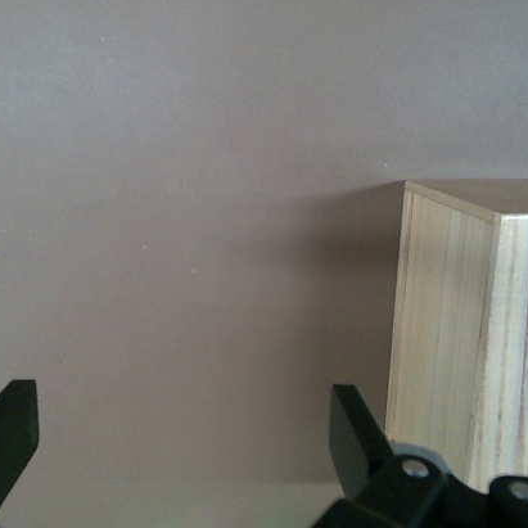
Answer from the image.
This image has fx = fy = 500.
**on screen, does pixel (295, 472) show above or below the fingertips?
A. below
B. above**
A. below

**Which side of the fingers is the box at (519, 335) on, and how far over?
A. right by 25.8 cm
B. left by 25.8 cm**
A. right by 25.8 cm

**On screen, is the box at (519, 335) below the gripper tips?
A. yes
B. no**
B. no

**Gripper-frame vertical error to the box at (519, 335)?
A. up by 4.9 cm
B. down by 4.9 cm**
B. down by 4.9 cm

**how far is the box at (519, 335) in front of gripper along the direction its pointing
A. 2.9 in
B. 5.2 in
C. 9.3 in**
C. 9.3 in

